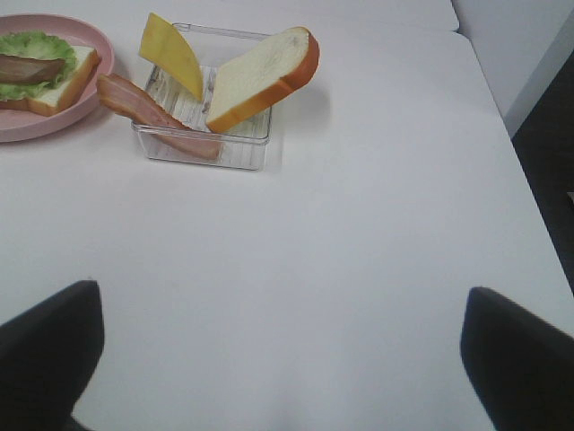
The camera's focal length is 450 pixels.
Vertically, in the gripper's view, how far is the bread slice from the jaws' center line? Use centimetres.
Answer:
2.7 centimetres up
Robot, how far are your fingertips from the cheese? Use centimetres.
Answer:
44.5 centimetres
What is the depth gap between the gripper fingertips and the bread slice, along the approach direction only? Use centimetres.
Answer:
36.0 centimetres
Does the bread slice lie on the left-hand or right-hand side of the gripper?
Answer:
Left
